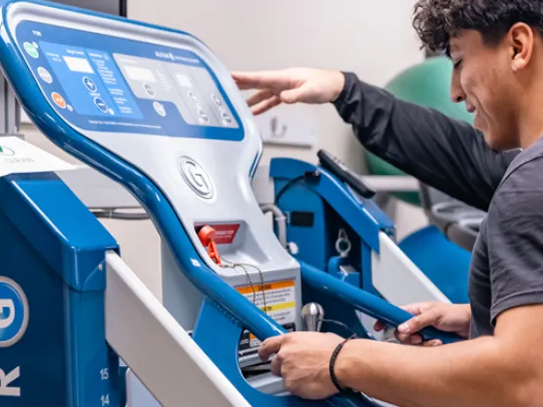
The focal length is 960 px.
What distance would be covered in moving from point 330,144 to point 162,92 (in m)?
2.09

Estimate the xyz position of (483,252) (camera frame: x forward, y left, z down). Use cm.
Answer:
(108, -24, 6)

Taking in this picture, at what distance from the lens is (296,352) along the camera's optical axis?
1182 mm

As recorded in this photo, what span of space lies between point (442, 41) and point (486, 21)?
118 mm

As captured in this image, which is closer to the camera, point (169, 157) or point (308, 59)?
point (169, 157)

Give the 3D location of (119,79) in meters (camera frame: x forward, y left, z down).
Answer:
(1.55, 0.24, -0.20)

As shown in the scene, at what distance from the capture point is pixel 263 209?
1959mm

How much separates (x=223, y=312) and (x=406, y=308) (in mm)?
448

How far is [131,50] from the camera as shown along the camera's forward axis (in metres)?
1.62

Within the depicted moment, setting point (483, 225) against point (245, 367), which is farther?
point (245, 367)

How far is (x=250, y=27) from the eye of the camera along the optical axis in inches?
128

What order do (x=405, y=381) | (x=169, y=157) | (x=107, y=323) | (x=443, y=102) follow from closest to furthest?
1. (x=405, y=381)
2. (x=107, y=323)
3. (x=169, y=157)
4. (x=443, y=102)

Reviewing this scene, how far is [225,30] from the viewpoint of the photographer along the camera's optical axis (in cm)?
314

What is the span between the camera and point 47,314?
124 cm

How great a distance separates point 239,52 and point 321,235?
1.31 m

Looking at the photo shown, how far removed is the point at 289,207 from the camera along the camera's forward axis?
6.77ft

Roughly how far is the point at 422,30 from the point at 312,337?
1.47ft

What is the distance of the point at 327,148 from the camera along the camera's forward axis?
12.0ft

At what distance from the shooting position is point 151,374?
1.24 metres

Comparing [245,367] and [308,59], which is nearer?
[245,367]

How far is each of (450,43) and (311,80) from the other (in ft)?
2.24

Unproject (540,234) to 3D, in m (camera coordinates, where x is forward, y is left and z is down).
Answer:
(0.96, -0.27, 0.03)

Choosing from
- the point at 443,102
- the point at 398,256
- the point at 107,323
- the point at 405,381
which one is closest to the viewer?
the point at 405,381
